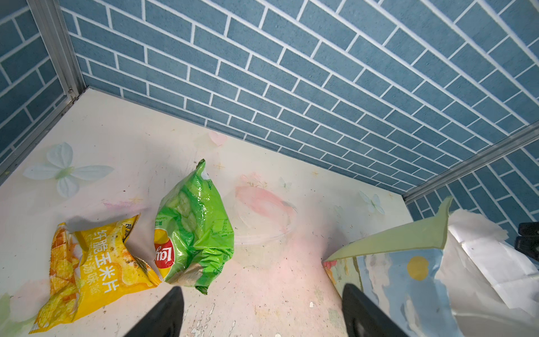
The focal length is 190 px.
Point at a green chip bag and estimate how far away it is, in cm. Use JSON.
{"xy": [195, 228], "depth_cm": 27.3}
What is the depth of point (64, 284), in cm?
25.5
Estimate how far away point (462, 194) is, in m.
0.675
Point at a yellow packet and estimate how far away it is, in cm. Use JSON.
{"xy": [93, 268], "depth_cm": 25.0}
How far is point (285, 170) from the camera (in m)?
0.582
